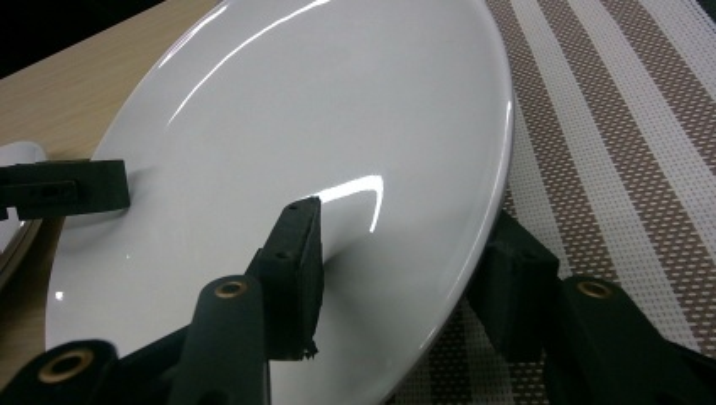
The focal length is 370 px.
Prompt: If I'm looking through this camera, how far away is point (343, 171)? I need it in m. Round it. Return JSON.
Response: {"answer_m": 0.12}

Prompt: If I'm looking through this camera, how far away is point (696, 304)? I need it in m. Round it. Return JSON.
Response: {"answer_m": 0.10}

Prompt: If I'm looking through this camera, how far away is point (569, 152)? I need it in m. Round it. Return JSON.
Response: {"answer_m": 0.13}

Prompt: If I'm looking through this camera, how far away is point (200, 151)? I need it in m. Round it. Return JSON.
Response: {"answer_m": 0.18}

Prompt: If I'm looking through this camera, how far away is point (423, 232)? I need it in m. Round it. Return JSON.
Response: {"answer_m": 0.09}

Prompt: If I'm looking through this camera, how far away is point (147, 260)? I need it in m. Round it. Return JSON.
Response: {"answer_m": 0.16}

